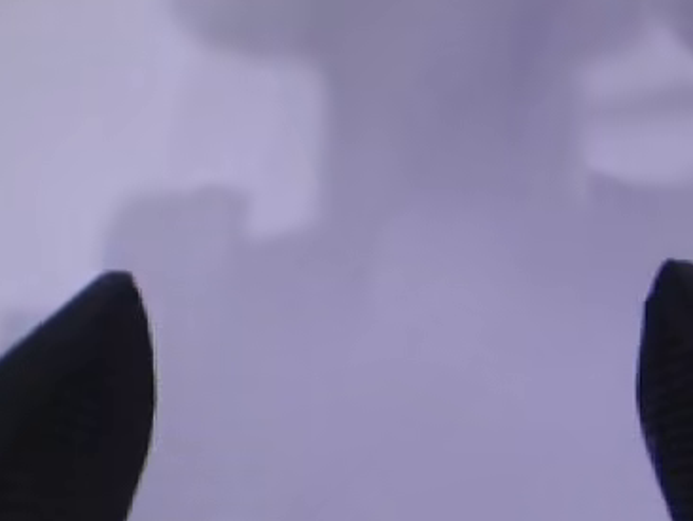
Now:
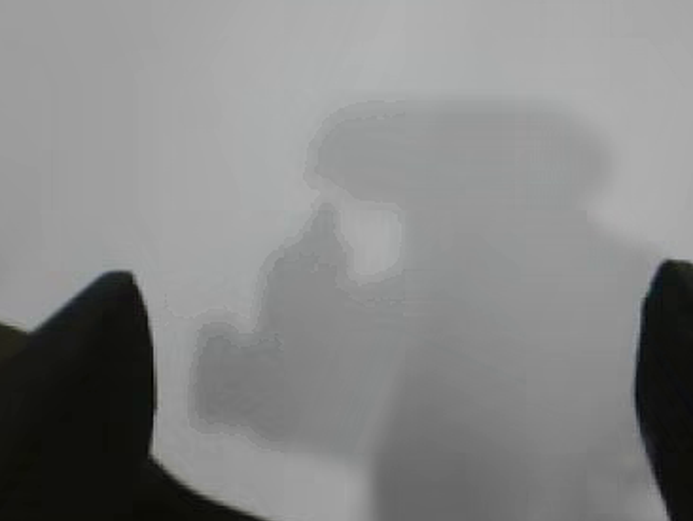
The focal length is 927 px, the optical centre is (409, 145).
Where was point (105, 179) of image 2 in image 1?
out of view
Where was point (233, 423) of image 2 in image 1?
out of view
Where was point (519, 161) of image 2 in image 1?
out of view
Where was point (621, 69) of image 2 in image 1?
out of view
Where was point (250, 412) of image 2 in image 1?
out of view
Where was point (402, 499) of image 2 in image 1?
out of view
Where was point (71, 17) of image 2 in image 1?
out of view
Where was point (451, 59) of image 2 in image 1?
out of view
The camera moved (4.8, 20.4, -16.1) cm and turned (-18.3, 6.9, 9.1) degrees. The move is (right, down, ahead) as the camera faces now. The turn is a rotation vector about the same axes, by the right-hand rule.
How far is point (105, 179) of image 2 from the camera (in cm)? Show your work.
In image 1: out of view, so can't triangulate
Depth by eye ≈ 25.9 cm
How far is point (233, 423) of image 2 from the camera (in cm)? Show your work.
In image 1: out of view, so can't triangulate
Depth by eye ≈ 24.8 cm
